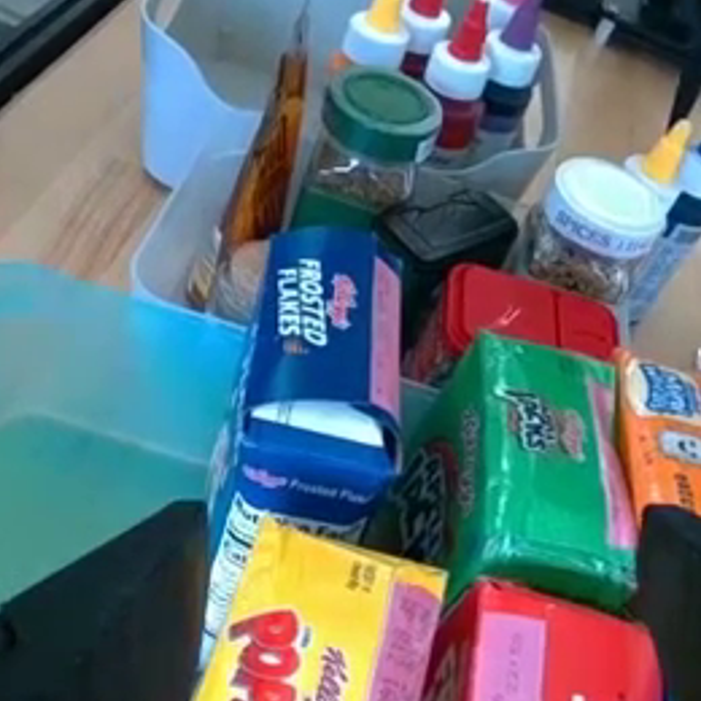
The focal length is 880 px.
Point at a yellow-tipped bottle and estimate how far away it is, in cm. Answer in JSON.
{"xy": [376, 39], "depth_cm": 37.6}
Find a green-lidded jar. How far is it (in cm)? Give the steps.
Pixel: (384, 106)
Edge pixels: (318, 141), (417, 167)
Size in pixels = sqrt((417 - 318)^2 + (167 - 141)^2) = 102 px
Actual size: about 3.9 cm
Distance from the camera = focal length * actual size / size in pixels = 880 * 3.9 / 102 = 33.6 cm
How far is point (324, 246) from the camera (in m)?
0.23
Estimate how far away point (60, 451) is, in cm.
32.0
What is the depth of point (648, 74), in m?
0.66
